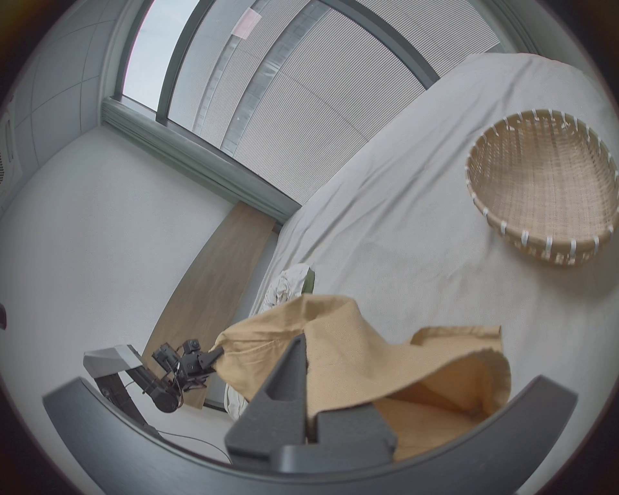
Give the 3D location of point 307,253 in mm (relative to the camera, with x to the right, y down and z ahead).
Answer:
(-3, 21, 738)

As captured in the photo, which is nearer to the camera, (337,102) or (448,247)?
(448,247)

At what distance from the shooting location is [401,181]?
451 millimetres

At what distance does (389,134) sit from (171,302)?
1.488m

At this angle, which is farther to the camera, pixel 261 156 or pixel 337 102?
pixel 261 156

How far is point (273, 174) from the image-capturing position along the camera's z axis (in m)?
1.305

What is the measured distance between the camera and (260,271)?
122.5 cm

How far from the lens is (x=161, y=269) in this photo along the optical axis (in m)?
0.839

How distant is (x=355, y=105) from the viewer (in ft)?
2.813

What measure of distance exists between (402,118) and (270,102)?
0.854 meters

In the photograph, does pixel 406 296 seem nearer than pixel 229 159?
Yes

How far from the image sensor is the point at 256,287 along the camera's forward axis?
1135 millimetres

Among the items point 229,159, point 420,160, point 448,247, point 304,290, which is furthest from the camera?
point 229,159

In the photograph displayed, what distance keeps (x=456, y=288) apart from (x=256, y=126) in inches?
55.97

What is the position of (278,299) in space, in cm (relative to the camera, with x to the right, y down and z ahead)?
(-12.3, 20.9, 65.6)

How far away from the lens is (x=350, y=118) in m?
0.921

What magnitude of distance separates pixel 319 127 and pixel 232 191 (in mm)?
862

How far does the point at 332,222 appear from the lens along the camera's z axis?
0.692 m

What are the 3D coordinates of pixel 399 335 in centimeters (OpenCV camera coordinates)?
(15.9, 15.3, 24.9)

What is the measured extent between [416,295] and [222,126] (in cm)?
158.1

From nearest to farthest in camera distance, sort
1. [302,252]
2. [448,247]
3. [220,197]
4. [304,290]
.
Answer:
[448,247] → [304,290] → [302,252] → [220,197]

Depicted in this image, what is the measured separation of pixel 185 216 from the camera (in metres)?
1.105

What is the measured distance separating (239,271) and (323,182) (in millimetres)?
927
